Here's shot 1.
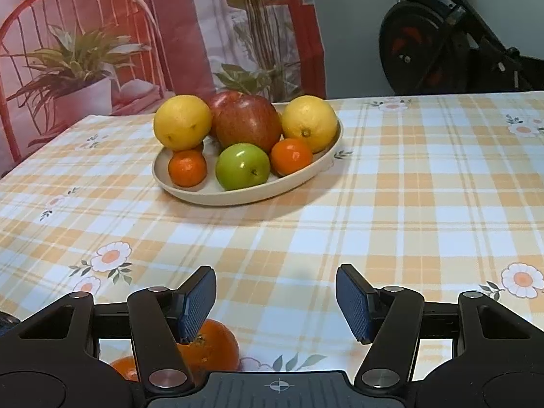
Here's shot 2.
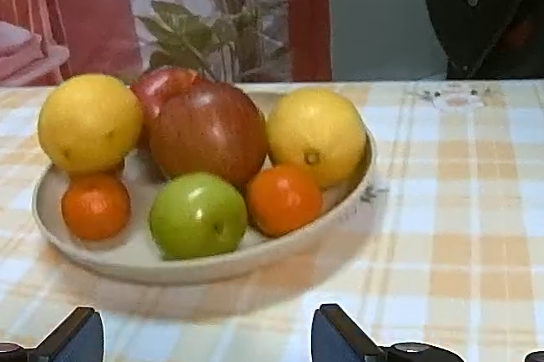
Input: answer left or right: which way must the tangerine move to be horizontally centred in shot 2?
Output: right
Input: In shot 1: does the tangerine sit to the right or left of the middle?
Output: left
